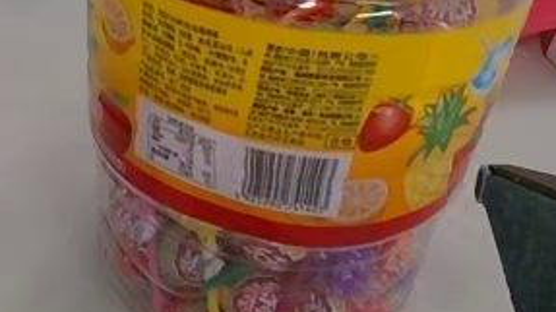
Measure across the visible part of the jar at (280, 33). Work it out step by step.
Actual size ≈ 13.0 cm
Opposite edges: (89, 42), (522, 23)
Size in the image = √((522 - 89)² + (42 - 23)²) = 433 px
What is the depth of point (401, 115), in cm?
21.7
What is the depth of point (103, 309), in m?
0.315
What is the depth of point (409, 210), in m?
0.249
